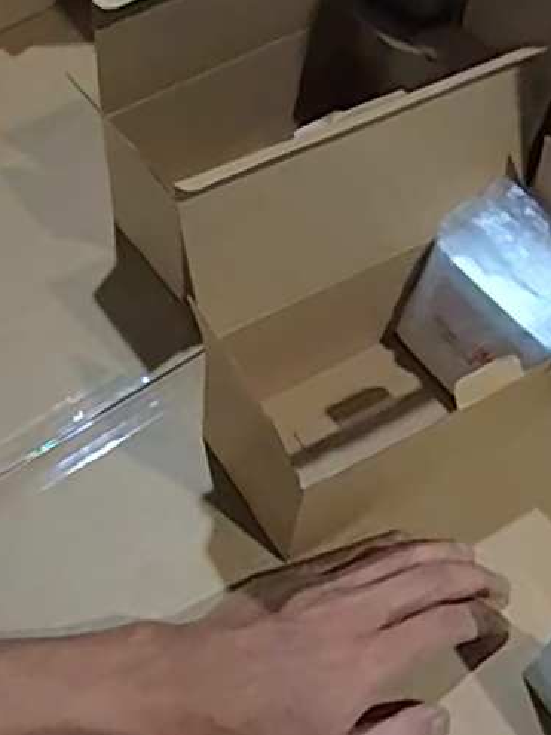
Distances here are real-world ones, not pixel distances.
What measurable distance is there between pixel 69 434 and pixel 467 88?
0.29m

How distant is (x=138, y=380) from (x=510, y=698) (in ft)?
0.85

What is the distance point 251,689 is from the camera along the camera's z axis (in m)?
0.39

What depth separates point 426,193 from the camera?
447 millimetres

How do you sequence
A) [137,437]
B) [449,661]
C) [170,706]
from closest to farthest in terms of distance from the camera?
1. [170,706]
2. [449,661]
3. [137,437]

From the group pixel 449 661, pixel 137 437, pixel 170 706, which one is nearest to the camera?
pixel 170 706

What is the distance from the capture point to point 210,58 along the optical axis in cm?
52.6

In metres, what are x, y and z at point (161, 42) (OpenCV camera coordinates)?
(-0.067, -0.193, 0.488)

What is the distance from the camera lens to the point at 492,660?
0.46 metres

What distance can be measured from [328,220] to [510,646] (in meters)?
0.23

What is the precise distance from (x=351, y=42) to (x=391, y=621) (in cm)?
40.0

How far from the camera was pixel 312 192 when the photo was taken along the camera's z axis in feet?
1.35

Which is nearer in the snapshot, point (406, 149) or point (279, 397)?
point (406, 149)

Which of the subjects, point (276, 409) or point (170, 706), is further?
point (276, 409)

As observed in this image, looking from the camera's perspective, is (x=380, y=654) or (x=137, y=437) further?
(x=137, y=437)

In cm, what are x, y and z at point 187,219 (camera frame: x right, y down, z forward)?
(-4.0, -6.9, 39.1)

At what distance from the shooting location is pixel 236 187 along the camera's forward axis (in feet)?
1.29

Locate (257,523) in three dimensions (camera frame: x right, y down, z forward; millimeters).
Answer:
(-10, 82, 471)

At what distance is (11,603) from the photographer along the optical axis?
0.45 metres

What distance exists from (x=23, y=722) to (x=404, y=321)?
29.8 centimetres

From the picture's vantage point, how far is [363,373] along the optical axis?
53.7 cm

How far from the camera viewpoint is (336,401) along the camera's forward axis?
1.729 feet

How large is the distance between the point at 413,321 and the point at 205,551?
17.9 cm
